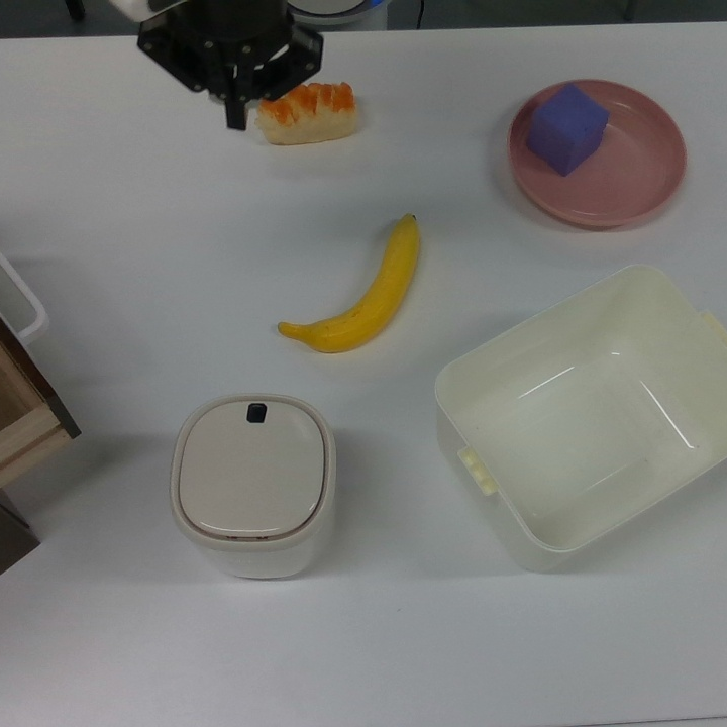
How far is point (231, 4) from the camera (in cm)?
54.0
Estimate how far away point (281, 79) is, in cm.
63.8
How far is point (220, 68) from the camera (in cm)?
62.4
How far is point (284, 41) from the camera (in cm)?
60.4
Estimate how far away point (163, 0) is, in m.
0.49
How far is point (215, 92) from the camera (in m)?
0.66
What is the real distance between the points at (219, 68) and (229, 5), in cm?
8.7
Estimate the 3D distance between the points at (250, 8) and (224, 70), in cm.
9.6
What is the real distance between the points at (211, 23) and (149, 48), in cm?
8.2
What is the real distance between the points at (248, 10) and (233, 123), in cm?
15.3
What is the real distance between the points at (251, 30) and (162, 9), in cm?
7.7
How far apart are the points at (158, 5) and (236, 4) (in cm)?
6.1
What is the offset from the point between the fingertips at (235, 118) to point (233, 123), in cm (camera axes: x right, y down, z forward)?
0.0, 0.6, -0.9
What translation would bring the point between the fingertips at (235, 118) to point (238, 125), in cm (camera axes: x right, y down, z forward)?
0.4, 0.8, -0.9
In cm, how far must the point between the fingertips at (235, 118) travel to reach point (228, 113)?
2.3
